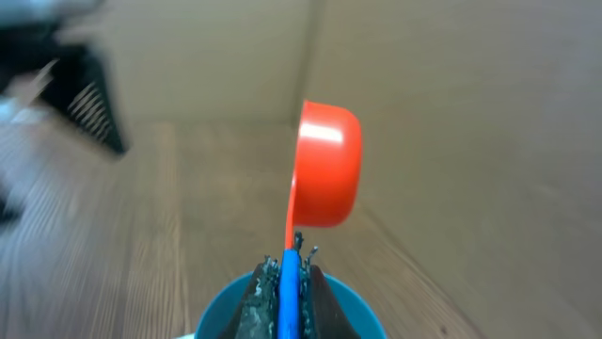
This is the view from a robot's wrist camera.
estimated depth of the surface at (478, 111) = 16.3 in
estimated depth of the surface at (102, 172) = 24.9 in
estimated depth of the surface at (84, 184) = 23.3 in
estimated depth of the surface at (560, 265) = 13.1 in
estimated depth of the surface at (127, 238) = 18.8 in
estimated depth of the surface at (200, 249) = 19.0 in
